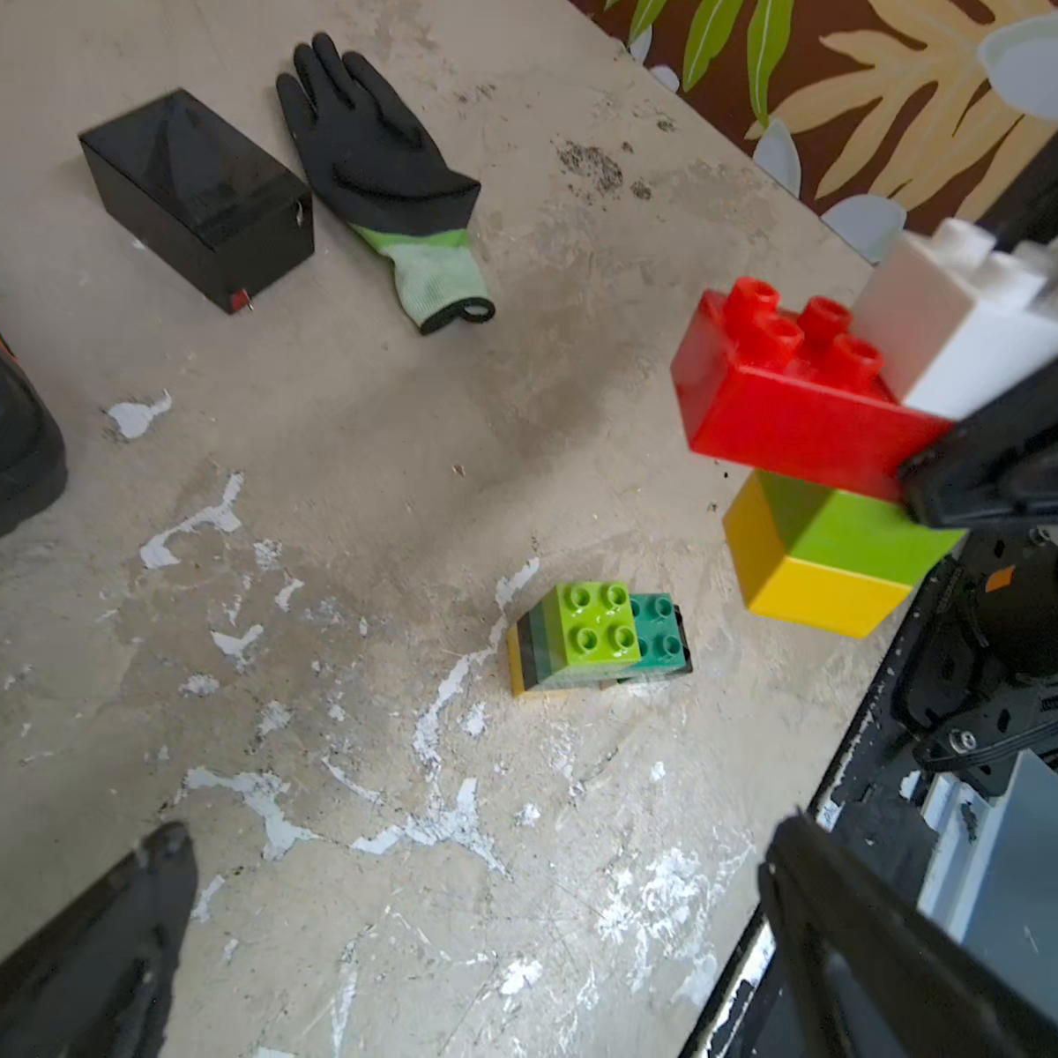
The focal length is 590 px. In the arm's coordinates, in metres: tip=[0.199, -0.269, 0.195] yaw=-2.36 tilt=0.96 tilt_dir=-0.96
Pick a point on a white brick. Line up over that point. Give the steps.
White brick: at (965, 328)
Where the gripper would land: (391, 849)
Gap right in the image ≈ 0.067 m
Gap up in the image ≈ 0.072 m
Image right, in the arm's axes = (cos(yaw), sin(yaw)) = (cos(-2.36), sin(-2.36)) = (-0.710, -0.704)
Image up, in the arm's axes = (-sin(yaw), cos(yaw)) = (0.704, -0.710)
Move = gap right · image right + gap up · image up = 0.067 · (-0.710, -0.704) + 0.072 · (0.704, -0.710) = (0.003, -0.098) m
New position = tip + move = (0.199, -0.269) + (0.003, -0.098) = (0.202, -0.367) m
Length of the move = √(0.003² + (-0.098)²) = 0.098 m
Lined up already (within 0.02 m)? 0.098 ≥ 0.02, so no
